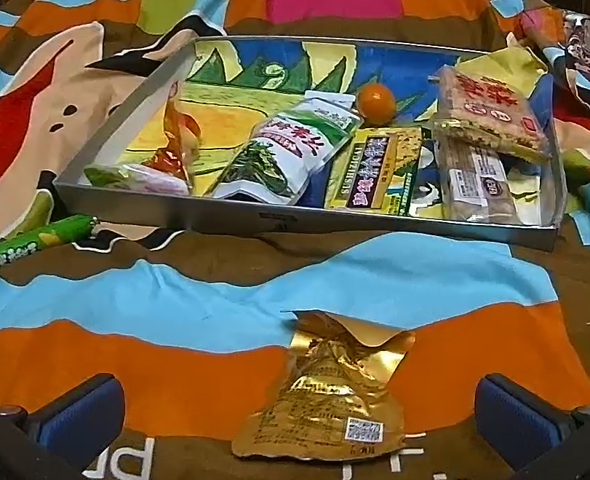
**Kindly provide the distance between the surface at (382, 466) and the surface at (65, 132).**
I'd say 39.1 centimeters.

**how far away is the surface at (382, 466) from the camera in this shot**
Depth: 17.6 centimeters.

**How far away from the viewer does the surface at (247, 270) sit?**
Close to 31.2 centimeters.

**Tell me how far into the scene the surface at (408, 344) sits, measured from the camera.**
Close to 24.4 centimeters.

